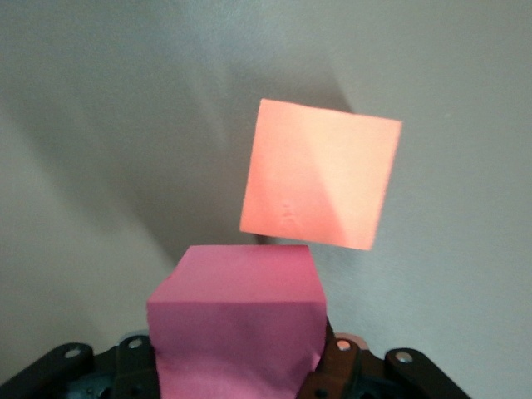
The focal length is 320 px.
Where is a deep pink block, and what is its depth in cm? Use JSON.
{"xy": [237, 317], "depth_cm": 10.7}
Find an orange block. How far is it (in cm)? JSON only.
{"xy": [320, 168], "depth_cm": 14.1}
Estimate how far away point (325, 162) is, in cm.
14.0
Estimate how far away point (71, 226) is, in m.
0.205
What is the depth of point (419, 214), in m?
0.209
